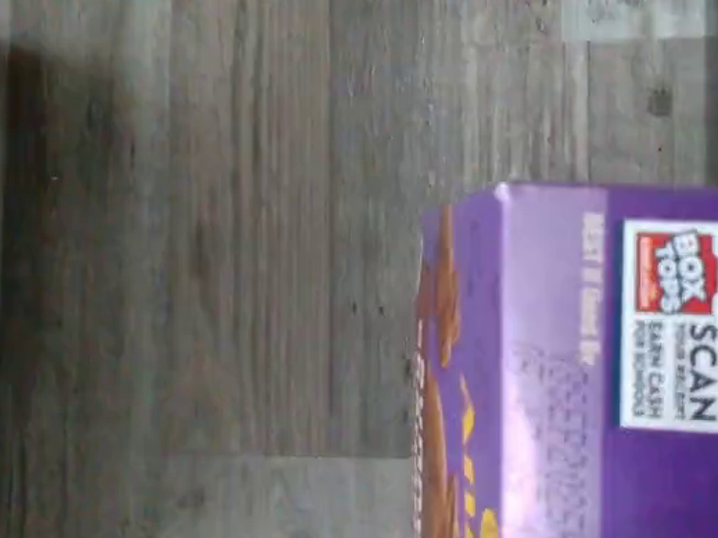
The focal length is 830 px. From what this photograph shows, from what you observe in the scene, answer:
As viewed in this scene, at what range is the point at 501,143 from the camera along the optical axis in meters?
0.496

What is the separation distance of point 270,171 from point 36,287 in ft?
0.547

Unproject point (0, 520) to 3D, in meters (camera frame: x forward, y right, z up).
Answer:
(0.533, -0.223, -0.157)

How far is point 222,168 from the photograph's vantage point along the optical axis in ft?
1.718

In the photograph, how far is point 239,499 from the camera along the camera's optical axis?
1.669ft

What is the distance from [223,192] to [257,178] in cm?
2.3

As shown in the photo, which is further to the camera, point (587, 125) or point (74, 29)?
point (74, 29)

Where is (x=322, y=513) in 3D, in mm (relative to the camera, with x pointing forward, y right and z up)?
(500, -22, -145)

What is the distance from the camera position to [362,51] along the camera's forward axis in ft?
1.684

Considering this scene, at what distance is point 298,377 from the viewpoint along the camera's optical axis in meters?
0.508

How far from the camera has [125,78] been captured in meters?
0.538

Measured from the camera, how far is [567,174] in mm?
489

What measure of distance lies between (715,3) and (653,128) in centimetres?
8.0

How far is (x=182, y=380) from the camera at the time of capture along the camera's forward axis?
0.520m

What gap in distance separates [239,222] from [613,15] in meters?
0.256

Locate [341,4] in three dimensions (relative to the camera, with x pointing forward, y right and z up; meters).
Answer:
(0.517, -0.011, 0.163)

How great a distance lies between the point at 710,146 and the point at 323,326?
9.81 inches

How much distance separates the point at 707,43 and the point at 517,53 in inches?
4.27

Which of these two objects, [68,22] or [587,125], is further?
[68,22]

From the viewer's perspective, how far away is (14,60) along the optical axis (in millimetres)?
551

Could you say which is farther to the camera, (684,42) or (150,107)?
(150,107)
